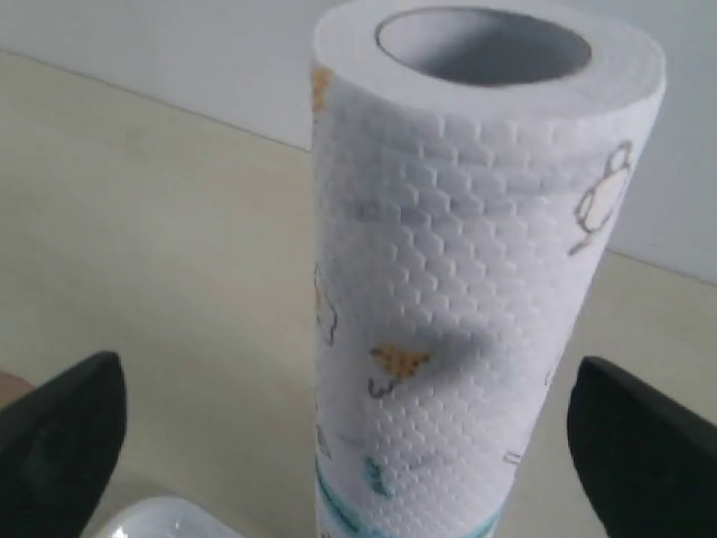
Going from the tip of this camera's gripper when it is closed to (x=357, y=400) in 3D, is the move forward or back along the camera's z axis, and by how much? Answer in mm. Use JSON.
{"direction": "forward", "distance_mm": 43}

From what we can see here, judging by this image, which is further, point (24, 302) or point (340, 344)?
point (24, 302)

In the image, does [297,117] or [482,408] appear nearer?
[482,408]

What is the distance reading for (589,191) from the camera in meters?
0.115

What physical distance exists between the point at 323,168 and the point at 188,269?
0.327m

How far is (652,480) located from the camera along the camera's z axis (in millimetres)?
94

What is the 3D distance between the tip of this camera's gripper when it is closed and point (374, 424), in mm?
49

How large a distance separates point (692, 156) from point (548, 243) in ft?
1.048

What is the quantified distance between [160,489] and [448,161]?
27.0cm

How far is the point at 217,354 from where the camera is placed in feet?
1.205

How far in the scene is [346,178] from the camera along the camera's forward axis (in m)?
0.122

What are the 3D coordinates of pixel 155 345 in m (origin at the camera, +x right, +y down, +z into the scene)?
(-0.136, 0.067, 0.373)

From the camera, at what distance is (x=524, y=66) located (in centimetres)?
14.5

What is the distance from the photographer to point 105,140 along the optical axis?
0.580m

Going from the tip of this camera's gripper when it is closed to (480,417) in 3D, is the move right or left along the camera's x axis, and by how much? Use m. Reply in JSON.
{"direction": "right", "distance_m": 0.035}

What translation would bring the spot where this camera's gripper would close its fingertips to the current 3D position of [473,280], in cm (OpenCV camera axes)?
(2.7, -2.4, 0.4)

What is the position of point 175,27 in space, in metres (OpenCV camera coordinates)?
(-0.183, -0.221, 0.562)

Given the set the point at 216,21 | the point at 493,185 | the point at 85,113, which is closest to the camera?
the point at 493,185

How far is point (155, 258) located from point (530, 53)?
36.5cm

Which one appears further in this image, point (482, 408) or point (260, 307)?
point (260, 307)

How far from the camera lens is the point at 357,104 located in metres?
0.111

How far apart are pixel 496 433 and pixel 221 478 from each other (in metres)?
0.194

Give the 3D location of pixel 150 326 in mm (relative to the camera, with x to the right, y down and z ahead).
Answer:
(-143, 56, 386)

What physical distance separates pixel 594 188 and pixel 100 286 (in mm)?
387

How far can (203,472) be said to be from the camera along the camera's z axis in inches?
12.02

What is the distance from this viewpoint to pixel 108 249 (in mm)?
448

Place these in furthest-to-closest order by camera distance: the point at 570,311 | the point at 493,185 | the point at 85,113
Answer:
the point at 85,113 → the point at 570,311 → the point at 493,185
